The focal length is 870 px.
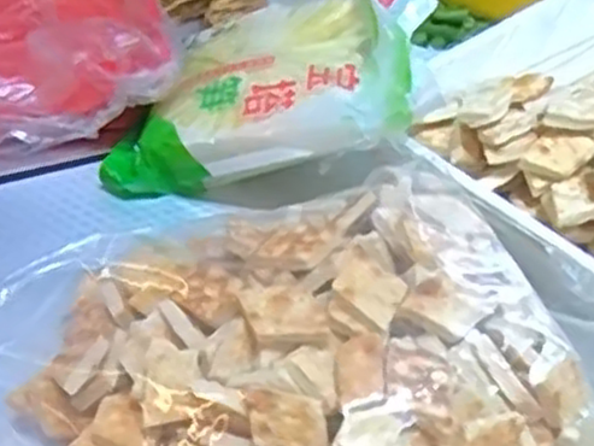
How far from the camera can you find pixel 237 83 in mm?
634

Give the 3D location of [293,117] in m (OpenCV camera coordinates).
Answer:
(-0.003, -0.070, 0.596)

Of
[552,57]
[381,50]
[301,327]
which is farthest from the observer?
[552,57]

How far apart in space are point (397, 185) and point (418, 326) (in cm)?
10.2

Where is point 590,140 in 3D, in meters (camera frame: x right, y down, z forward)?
(0.183, -0.050, 0.572)

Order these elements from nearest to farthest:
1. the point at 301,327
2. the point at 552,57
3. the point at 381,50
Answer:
the point at 301,327, the point at 381,50, the point at 552,57

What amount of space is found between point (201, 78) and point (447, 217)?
0.241 metres

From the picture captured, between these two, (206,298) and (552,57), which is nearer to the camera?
(206,298)

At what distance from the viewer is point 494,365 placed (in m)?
0.434

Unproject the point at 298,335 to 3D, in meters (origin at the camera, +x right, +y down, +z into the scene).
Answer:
(0.000, 0.056, 0.434)

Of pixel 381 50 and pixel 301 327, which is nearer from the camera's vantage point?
pixel 301 327

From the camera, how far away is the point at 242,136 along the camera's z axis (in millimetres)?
605

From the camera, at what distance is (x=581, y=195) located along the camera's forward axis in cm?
54.9

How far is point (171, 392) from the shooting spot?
422 mm

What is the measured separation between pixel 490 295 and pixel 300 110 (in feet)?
0.677

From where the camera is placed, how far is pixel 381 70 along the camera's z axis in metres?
0.625

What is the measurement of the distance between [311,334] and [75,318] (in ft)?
0.517

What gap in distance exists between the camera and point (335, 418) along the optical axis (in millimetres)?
406

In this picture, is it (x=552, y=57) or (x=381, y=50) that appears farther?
(x=552, y=57)

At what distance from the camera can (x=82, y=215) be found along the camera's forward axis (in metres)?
0.626

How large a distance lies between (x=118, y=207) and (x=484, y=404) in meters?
0.322

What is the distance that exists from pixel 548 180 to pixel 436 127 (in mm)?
99

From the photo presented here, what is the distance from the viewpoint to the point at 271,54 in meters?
0.655
